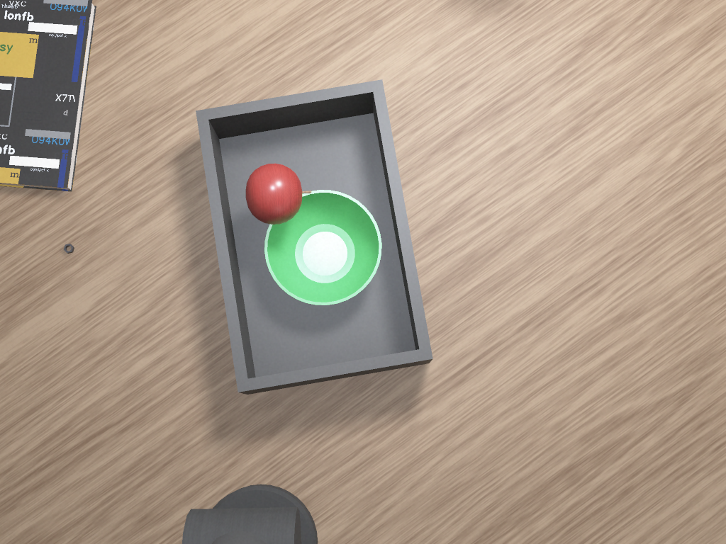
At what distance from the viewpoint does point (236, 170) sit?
3.646 ft

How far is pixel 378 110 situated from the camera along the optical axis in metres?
1.045

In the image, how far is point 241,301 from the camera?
1064 mm

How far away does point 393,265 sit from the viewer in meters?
1.092

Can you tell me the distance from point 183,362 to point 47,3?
43.9 cm

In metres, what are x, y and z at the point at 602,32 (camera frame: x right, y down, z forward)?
(0.274, -0.273, 1.133)

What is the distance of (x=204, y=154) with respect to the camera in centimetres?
104.0

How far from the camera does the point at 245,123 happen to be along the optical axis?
1080 millimetres

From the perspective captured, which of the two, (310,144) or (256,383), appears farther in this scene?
(310,144)

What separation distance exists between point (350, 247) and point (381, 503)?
0.911 feet

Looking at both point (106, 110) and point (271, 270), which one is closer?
point (271, 270)

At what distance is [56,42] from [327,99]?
0.328 meters

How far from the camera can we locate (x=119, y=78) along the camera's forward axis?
44.60 inches

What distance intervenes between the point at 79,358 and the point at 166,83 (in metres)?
0.324

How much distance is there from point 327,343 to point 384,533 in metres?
0.210

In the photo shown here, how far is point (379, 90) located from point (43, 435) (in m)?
0.518

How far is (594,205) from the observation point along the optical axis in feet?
3.618

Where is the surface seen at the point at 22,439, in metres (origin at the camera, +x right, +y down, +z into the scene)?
(-0.368, 0.181, 1.072)

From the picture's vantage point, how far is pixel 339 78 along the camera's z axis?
1129mm

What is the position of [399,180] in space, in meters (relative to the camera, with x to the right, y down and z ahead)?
(0.038, -0.096, 1.033)
